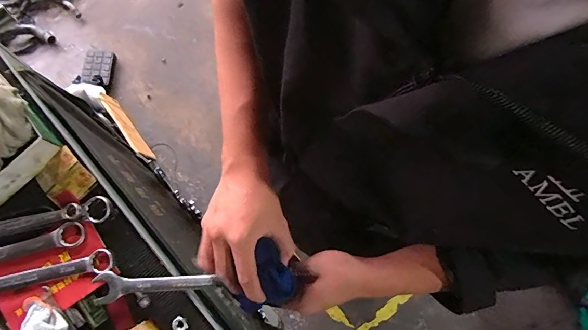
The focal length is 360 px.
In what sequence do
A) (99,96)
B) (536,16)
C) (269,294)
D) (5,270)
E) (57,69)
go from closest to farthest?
(536,16)
(269,294)
(5,270)
(99,96)
(57,69)

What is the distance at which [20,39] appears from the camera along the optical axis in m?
1.496

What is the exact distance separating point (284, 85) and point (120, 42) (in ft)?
5.127

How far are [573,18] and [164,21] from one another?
5.721ft

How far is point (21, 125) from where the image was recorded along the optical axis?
0.413 metres

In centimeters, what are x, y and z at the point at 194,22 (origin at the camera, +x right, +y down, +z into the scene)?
(-46.5, -65.7, 164.2)

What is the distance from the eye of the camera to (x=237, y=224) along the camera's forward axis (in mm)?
363

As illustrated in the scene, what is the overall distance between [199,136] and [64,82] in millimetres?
626

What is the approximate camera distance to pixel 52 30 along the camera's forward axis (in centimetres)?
155.2

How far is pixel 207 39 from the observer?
1.625 meters

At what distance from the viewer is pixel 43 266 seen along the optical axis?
1.362ft

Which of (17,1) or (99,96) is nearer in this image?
(99,96)

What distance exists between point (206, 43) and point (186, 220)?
1256 mm

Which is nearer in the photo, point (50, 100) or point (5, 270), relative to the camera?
point (5, 270)

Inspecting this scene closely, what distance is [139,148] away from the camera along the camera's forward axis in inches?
51.13

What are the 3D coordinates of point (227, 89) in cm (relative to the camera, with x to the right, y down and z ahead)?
(-7.7, -8.5, 40.4)

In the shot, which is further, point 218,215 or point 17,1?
point 17,1

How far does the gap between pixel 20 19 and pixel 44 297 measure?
1725 millimetres

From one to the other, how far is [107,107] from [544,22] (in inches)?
55.13

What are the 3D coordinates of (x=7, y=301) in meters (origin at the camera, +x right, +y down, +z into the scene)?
(-0.354, 0.168, 0.403)

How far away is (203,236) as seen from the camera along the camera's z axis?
15.16 inches

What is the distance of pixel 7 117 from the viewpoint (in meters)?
0.399

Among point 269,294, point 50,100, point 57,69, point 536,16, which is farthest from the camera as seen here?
point 57,69
